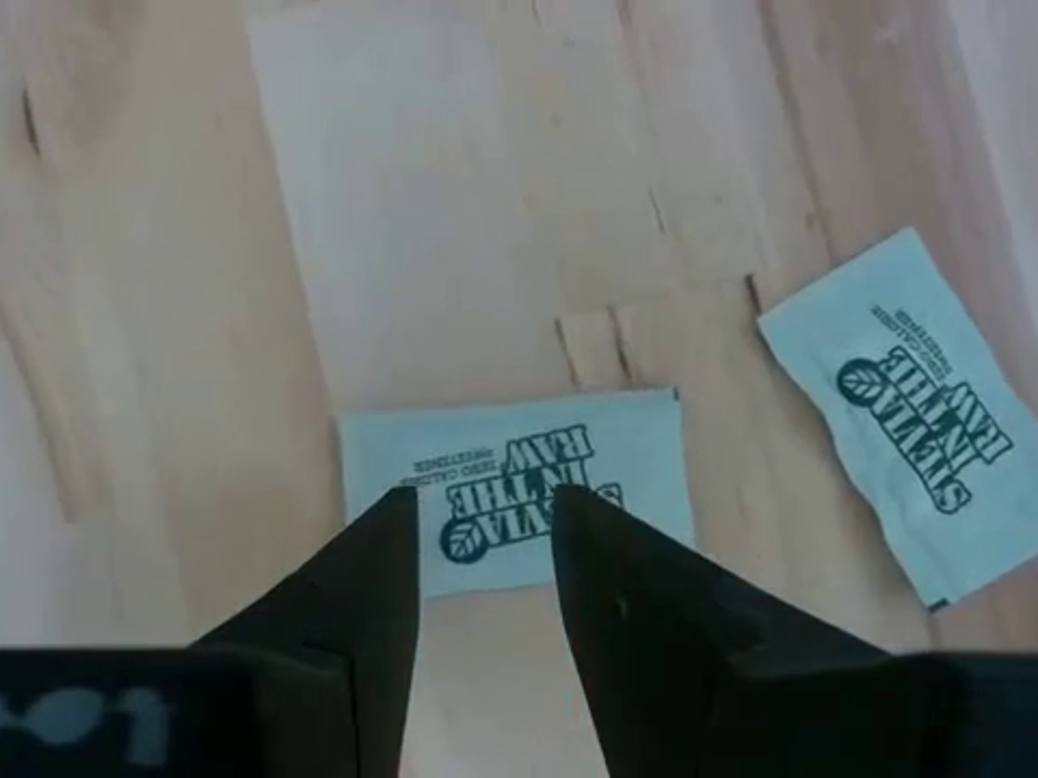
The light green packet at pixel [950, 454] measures 3.4 centimetres across.
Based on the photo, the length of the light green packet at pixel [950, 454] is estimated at 6.2 centimetres.
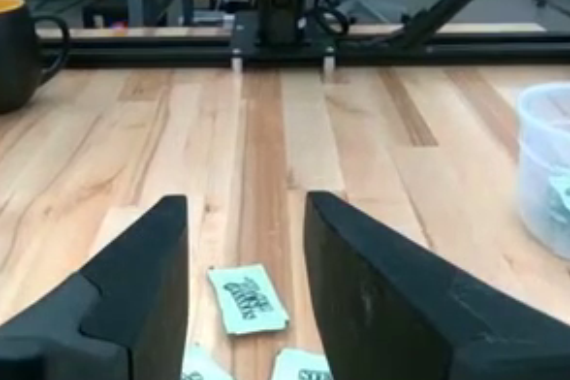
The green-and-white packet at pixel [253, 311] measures 3.3 centimetres across.
